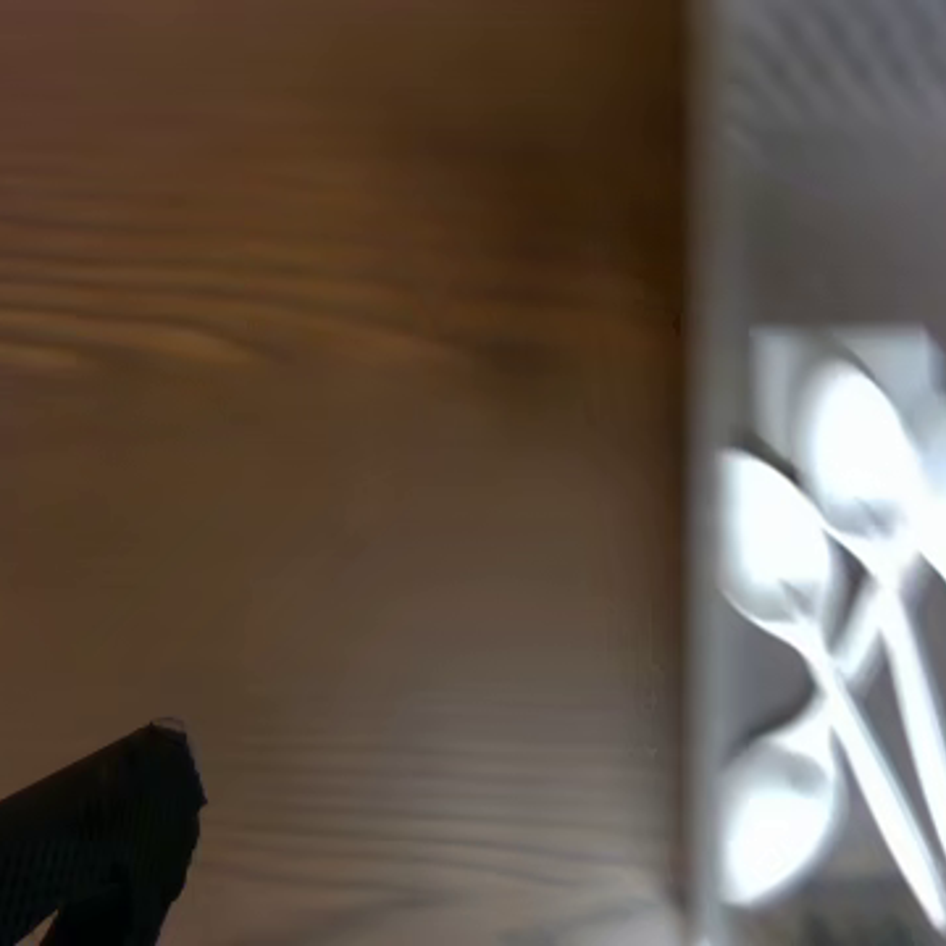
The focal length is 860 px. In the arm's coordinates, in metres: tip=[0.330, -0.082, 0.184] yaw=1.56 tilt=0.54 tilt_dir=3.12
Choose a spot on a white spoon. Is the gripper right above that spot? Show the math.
White spoon: at (857, 448)
Going straight down, the gripper lands at: (580, 620)
Error right in the image ≈ 0.094 m
Error up in the image ≈ 0.059 m
Image right, in the arm's axes = (cos(yaw), sin(yaw)) = (cos(1.56), sin(1.56)) = (0.011, 1.000)
Image up, in the arm's axes = (-sin(yaw), cos(yaw)) = (-1.000, 0.011)
Move = error right × image right + error up × image up = 0.094 × (0.011, 1.000) + 0.059 × (-1.000, 0.011) = (-0.058, 0.095) m
Goal = tip + move = (0.330, -0.082) + (-0.058, 0.095) = (0.272, 0.013) m
Distance to move = √((-0.058)² + 0.095²) = 0.111 m
Lined up (within 0.02 m)? 0.111 ≥ 0.02, so no
